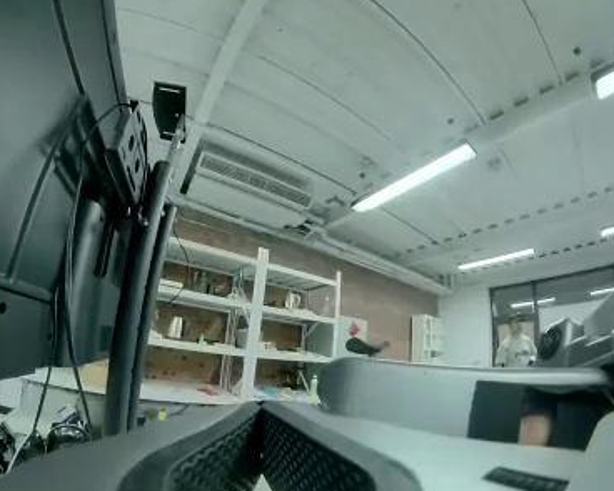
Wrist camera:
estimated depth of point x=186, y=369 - 220.6 cm.
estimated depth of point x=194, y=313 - 243.6 cm.
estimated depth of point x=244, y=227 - 317.5 cm.
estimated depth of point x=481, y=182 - 264.2 cm.
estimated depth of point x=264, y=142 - 237.0 cm.
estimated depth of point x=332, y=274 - 387.8 cm.
